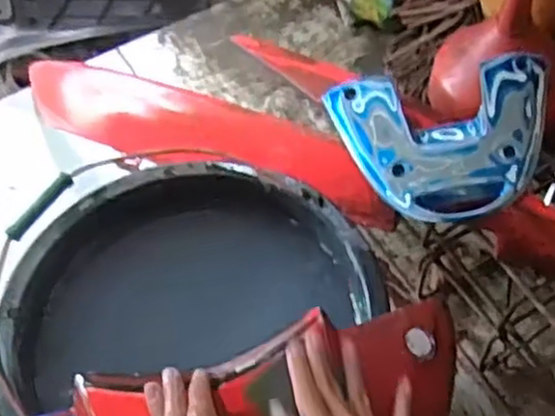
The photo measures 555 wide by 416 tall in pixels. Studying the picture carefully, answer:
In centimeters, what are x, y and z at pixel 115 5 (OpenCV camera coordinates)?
(-24.3, -30.3, 115.6)

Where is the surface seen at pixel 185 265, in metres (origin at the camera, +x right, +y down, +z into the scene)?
(-0.093, 0.063, 0.730)

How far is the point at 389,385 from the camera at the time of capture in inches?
20.47

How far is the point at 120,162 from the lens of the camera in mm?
820

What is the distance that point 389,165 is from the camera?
0.626 meters

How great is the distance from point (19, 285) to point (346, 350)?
27.9 centimetres

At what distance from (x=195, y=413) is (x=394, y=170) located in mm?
282

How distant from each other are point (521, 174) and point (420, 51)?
357mm

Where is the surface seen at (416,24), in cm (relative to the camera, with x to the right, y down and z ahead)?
(18.3, -23.2, 92.8)

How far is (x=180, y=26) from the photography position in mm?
1083

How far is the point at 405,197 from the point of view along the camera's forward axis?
1.991 feet

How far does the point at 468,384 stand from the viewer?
0.776 m

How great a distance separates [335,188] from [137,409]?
0.283 m

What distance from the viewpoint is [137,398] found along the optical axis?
0.504 meters

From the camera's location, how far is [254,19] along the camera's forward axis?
108.7 cm

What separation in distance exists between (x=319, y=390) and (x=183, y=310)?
264mm

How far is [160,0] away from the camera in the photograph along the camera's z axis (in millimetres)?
1169
